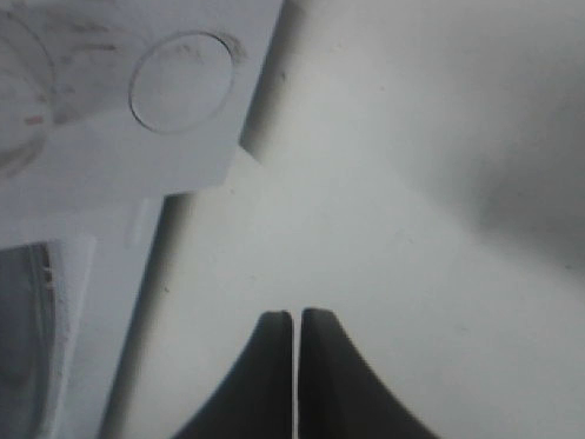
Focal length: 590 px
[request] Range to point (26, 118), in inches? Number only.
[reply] 5.5
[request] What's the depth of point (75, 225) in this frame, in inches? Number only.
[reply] 7.7
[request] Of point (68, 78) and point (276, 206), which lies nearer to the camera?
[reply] point (68, 78)
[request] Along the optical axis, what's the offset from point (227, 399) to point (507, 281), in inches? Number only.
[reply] 3.0
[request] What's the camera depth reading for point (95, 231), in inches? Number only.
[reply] 8.0
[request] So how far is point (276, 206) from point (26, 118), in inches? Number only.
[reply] 4.2
